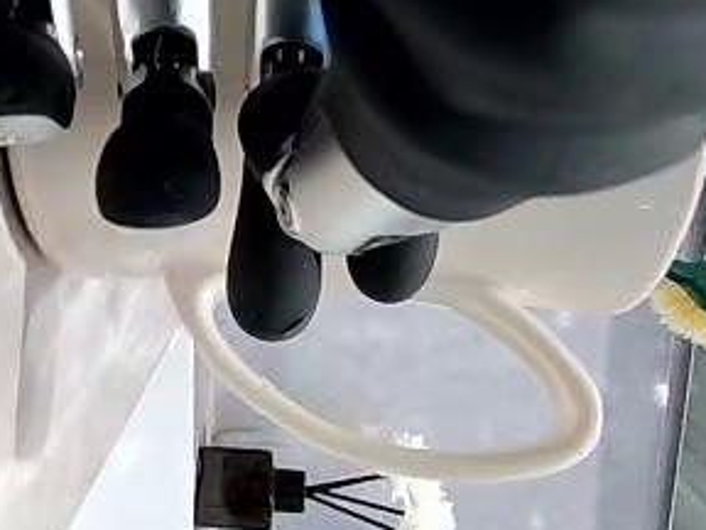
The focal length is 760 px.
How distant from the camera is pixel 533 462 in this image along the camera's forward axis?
16.4 centimetres

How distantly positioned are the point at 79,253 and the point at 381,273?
0.08 meters

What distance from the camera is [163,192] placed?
12.7 cm

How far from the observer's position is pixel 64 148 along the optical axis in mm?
178

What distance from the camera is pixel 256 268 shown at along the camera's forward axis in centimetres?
14.8

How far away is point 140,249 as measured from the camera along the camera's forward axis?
0.505 feet

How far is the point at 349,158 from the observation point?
8.8cm

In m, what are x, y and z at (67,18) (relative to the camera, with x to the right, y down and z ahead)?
(-0.048, -0.041, 0.122)

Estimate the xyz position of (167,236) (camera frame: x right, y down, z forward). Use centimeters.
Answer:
(-3.8, -0.6, 15.0)

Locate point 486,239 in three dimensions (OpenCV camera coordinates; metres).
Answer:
(0.029, -0.006, 0.177)

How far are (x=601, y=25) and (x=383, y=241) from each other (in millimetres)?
71

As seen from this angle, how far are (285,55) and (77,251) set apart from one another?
76 mm

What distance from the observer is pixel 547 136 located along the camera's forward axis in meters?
0.06

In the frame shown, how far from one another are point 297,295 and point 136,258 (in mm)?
35

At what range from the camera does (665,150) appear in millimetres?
66

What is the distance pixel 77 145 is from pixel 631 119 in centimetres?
14.9

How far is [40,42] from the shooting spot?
4.64 inches
